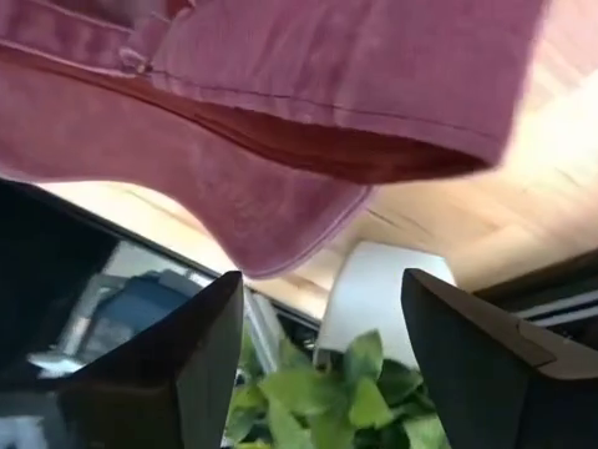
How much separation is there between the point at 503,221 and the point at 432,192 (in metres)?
0.035

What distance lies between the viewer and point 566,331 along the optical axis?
0.648 feet

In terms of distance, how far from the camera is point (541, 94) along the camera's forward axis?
0.131m

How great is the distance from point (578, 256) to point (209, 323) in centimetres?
18.4

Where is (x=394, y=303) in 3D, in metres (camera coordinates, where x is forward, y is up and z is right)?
(0.183, -0.036, 0.043)

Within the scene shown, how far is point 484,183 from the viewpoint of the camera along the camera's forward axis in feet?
0.552

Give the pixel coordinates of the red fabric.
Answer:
[268,112]

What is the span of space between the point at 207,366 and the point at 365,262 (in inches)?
5.51

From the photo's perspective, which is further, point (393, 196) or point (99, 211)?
point (99, 211)

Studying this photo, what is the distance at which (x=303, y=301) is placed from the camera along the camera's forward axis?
0.997ft

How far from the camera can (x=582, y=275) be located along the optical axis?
0.190 m

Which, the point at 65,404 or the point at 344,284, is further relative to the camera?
the point at 344,284

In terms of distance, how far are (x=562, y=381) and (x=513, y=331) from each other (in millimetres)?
16

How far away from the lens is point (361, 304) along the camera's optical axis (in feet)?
0.595

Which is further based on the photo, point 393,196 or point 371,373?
point 393,196

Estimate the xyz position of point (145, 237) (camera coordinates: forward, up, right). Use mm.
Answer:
(293, -10, -112)

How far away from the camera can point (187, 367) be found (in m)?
0.062

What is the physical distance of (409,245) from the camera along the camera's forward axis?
0.216 metres
